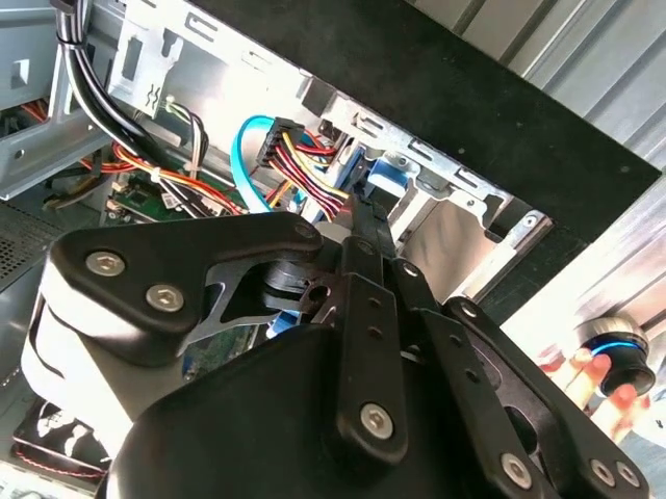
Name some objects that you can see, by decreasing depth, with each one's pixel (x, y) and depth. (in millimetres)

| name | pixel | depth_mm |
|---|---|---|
| green circuit board | [143, 201] | 337 |
| multicolored wire bundle | [200, 139] | 286 |
| multicolored wire bundle | [157, 174] | 252 |
| black cable bundle | [88, 92] | 205 |
| multicolored wire bundle | [295, 166] | 186 |
| black power connector | [280, 126] | 183 |

